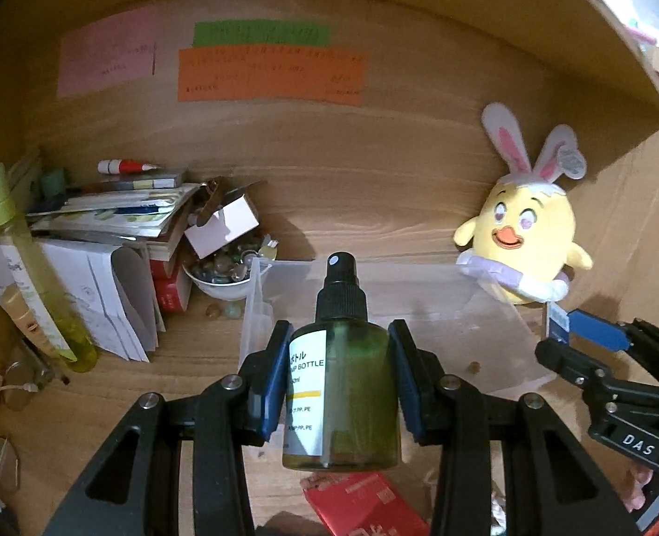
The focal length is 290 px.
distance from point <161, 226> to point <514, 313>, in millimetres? 331 millimetres
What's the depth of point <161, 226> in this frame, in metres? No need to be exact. 0.19 metres
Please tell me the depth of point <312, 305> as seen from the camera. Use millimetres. 304 millimetres
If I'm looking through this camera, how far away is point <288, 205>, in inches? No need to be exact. 14 inches
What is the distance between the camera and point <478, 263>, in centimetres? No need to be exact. 33 centimetres
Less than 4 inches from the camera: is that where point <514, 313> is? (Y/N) N
